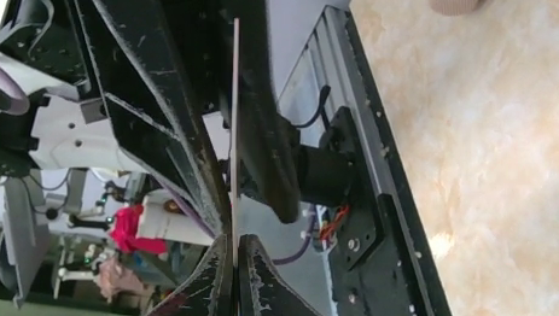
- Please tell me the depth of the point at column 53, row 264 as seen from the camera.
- Approx. 3630 millimeters
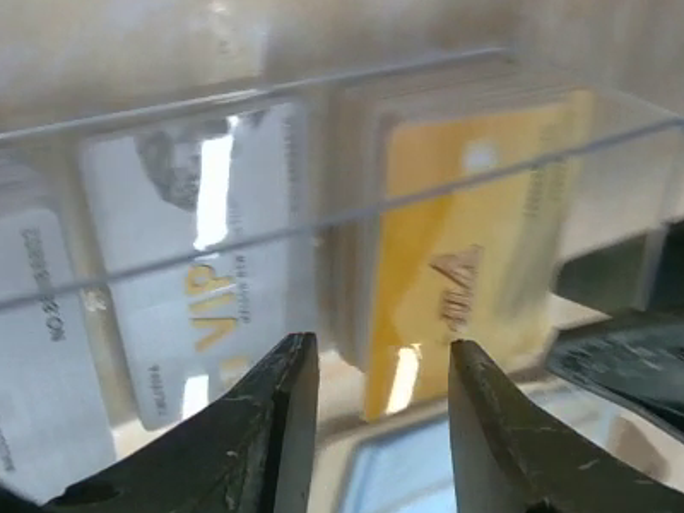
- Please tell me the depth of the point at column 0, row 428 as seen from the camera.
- Approx. 154 millimeters
